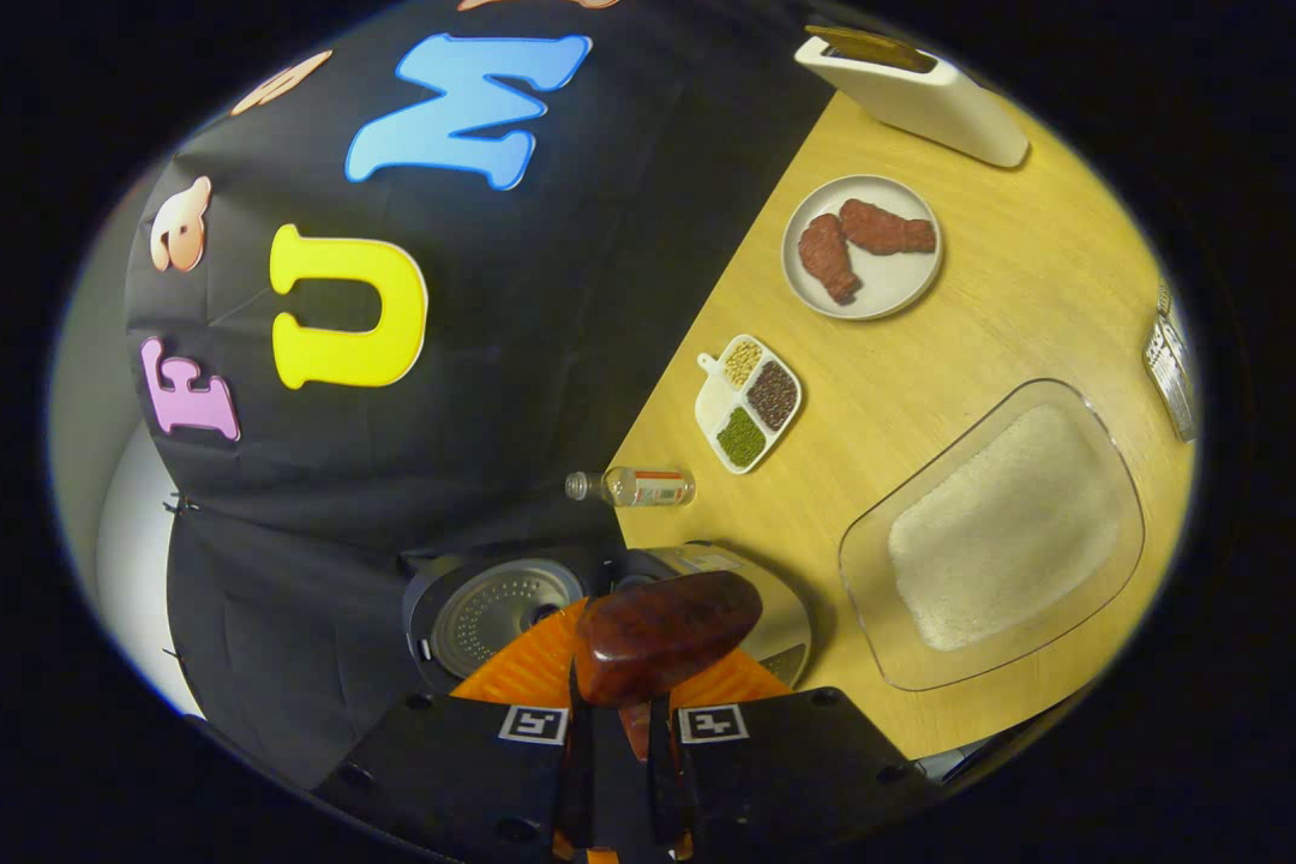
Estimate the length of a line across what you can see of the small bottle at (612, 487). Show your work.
Actual span ≈ 19.4 cm
Edge pixels: (565, 487), (694, 487)
Span in the image = 694 - 565 = 129 px
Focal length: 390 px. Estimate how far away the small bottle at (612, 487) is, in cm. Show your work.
Distance = focal length * actual span / span in the image = 390 * 19.4 / 129 = 58.7 cm
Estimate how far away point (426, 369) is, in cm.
62.8
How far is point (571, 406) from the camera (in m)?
0.765
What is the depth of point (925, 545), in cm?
23.3
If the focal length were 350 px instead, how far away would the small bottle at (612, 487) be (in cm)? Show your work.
Distance = focal length * actual span / span in the image = 350 * 19.4 / 129 = 52.6 cm
